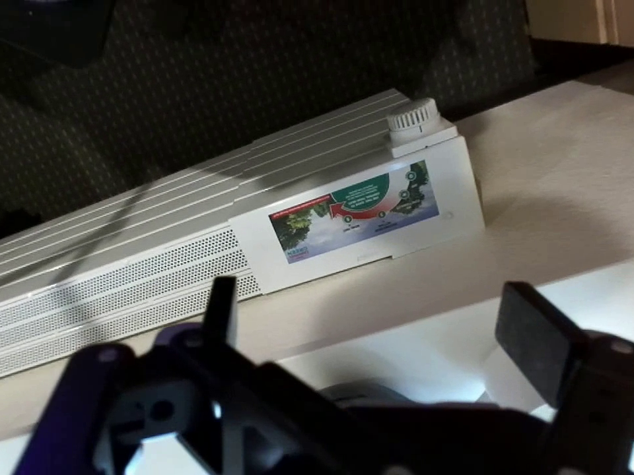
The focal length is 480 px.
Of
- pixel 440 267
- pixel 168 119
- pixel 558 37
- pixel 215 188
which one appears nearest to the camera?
pixel 440 267

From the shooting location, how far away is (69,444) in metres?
0.079

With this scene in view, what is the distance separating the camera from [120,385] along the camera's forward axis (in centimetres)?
9.5

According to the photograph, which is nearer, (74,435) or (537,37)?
(74,435)

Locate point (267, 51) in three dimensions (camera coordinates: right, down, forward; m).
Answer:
(-0.116, -0.435, 1.131)

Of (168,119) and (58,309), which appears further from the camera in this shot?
(168,119)

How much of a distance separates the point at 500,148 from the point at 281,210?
0.470m

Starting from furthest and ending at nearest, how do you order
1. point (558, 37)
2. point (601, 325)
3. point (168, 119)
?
point (168, 119), point (558, 37), point (601, 325)

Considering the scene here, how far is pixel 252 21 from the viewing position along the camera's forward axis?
110.2cm

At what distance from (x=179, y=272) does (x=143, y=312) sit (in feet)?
0.291

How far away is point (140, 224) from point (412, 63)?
2.409 feet

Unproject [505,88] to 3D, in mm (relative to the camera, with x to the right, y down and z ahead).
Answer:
(437, -349, 1165)

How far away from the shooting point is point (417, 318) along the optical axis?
49.5 cm

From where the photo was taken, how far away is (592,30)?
848 mm

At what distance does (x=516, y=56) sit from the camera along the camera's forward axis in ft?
3.730

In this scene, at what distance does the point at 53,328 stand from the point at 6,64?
2.541 ft

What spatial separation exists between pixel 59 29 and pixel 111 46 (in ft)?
2.587

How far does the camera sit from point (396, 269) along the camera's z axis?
2.036 ft

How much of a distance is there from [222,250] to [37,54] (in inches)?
12.24

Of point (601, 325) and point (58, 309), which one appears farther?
point (58, 309)

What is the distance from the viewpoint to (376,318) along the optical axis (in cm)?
52.5

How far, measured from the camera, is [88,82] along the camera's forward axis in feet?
3.737

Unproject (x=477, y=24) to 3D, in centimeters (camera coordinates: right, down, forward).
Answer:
(35.4, -47.5, 110.7)
